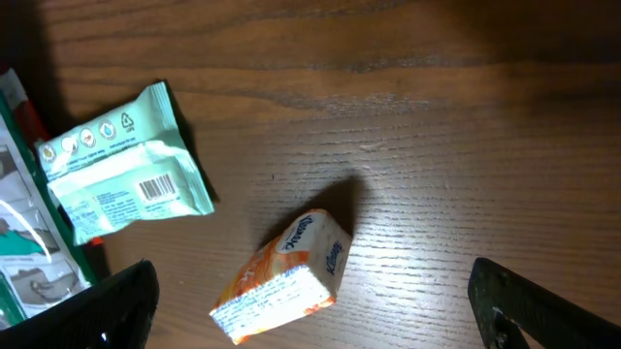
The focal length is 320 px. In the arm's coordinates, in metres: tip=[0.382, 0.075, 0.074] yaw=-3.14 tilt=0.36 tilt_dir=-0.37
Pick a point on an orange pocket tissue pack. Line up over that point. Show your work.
Orange pocket tissue pack: pixel (283, 286)
Spot straight below the gripper: (360, 193)
Offset right in the picture ≈ -0.024 m
Offset up in the picture ≈ -0.030 m
Picture right, in the arm's axes = (cos(yaw), sin(yaw)) = (cos(-3.14), sin(-3.14)) = (-1.000, -0.002)
Picture up, in the arm's axes = (-sin(yaw), cos(yaw)) = (0.002, -1.000)
Move = offset right × picture right + offset up × picture up = -0.024 × (-1.000, -0.002) + (-0.030) × (0.002, -1.000) = (0.024, 0.030) m
New position = tip + move = (0.382, 0.075) + (0.024, 0.030) = (0.406, 0.105) m
Distance to move = √(0.024² + 0.030²) = 0.038 m
Already lined up (within 0.02 m)? 0.038 ≥ 0.02, so no
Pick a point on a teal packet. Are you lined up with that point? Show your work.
Teal packet: pixel (121, 171)
Spot straight below the gripper: (360, 193)
Offset right in the picture ≈ -0.152 m
Offset up in the picture ≈ 0.002 m
Picture right, in the arm's axes = (cos(yaw), sin(yaw)) = (cos(-3.14), sin(-3.14)) = (-1.000, -0.002)
Picture up, in the arm's axes = (-sin(yaw), cos(yaw)) = (0.002, -1.000)
Move = offset right × picture right + offset up × picture up = -0.152 × (-1.000, -0.002) + 0.002 × (0.002, -1.000) = (0.152, -0.002) m
New position = tip + move = (0.382, 0.075) + (0.152, -0.002) = (0.534, 0.073) m
Distance to move = √(0.152² + (-0.002)²) = 0.152 m
Lined up (within 0.02 m)? 0.152 ≥ 0.02, so no
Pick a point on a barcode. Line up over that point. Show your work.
Barcode: pixel (158, 187)
Spot straight below the gripper: (360, 193)
Offset right in the picture ≈ -0.127 m
Offset up in the picture ≈ -0.007 m
Picture right, in the arm's axes = (cos(yaw), sin(yaw)) = (cos(-3.14), sin(-3.14)) = (-1.000, -0.002)
Picture up, in the arm's axes = (-sin(yaw), cos(yaw)) = (0.002, -1.000)
Move = offset right × picture right + offset up × picture up = -0.127 × (-1.000, -0.002) + (-0.007) × (0.002, -1.000) = (0.127, 0.007) m
New position = tip + move = (0.382, 0.075) + (0.127, 0.007) = (0.509, 0.082) m
Distance to move = √(0.127² + 0.007²) = 0.127 m
Already lined up (within 0.02 m)? 0.127 ≥ 0.02, so no
